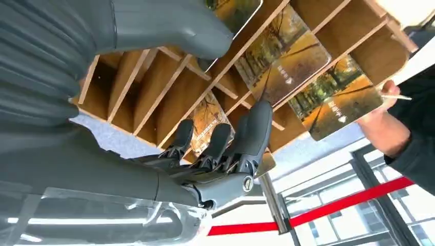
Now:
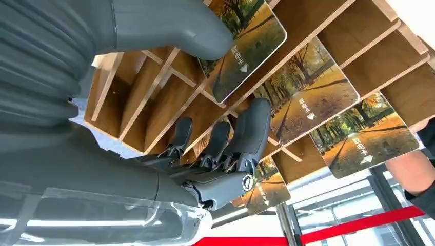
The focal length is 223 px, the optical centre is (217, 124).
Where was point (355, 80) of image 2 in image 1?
[326, 43]
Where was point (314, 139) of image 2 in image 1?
[294, 107]
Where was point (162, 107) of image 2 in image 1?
[148, 87]
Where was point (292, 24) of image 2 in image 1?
out of view
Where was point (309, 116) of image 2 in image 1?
[287, 81]
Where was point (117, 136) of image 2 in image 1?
[106, 118]
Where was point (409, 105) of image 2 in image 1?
[374, 66]
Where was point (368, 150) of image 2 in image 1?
[341, 112]
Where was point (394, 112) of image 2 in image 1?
[362, 74]
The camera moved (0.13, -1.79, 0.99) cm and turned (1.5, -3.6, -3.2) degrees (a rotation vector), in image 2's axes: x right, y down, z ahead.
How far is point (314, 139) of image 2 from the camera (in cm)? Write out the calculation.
Same point in image 1: (294, 107)
Lens distortion: small
Without the rotation = (294, 107) rotated by (-1.5, 3.6, 3.2) degrees = (311, 117)
Parallax in y = 117 - 139 = -22 px
Pixels from centre = 117 - 124 = -7 px
Depth = (focal length × move down - pixels from centre × move ahead) / parallax = (223 × (-1.79) - (-7) × 0.99) / (-22) = (-399.17 - (-6.93)) / (-22) = -392.24 / (-22) = 17.8 cm
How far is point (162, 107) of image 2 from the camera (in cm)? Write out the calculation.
Same point in image 1: (148, 87)
Lens distortion: small
Without the rotation = (148, 87) rotated by (-1.5, 3.6, 3.2) degrees = (165, 90)
Parallax in y = 90 - 107 = -17 px
Pixels from centre = 90 - 124 = -34 px
Depth = (focal length × move down - pixels from centre × move ahead) / parallax = (223 × (-1.79) - (-34) × 0.99) / (-17) = (-399.17 - (-33.66)) / (-17) = -365.51 / (-17) = 21.5 cm
